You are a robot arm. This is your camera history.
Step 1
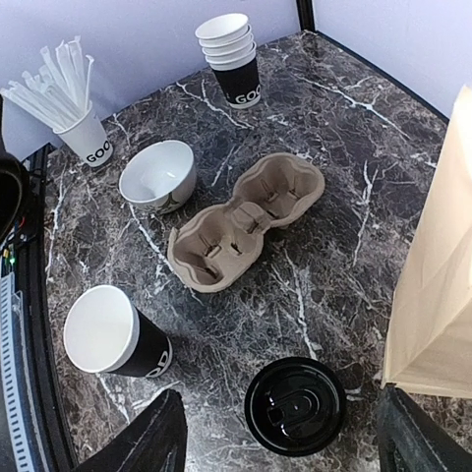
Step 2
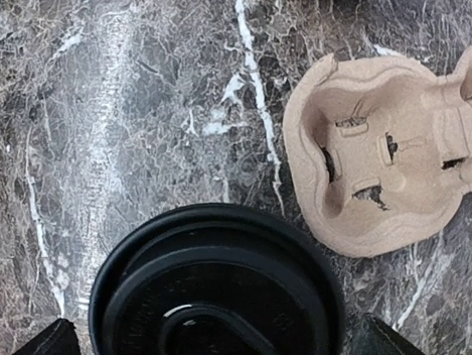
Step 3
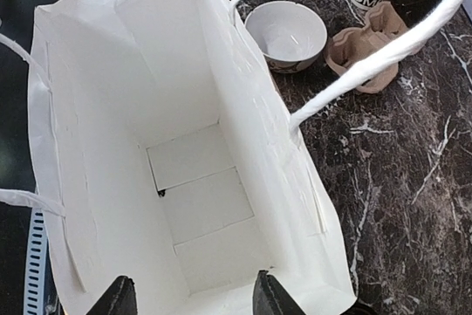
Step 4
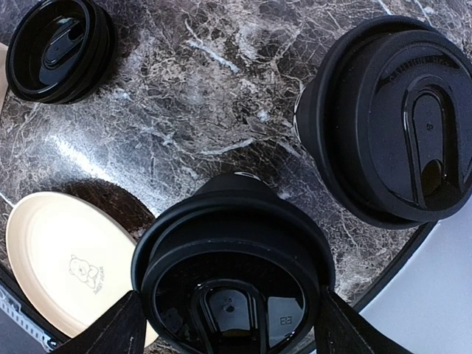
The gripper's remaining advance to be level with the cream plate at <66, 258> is 4.0 in.
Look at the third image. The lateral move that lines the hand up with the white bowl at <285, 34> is 5.4 in to the right.
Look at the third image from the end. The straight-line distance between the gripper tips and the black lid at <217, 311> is 0.5 in.
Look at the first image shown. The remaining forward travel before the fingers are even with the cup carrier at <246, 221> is 11.8 in.
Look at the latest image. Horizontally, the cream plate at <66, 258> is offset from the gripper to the left.
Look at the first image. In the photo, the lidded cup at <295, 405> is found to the right of the gripper.
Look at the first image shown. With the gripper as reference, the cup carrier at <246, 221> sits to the left.
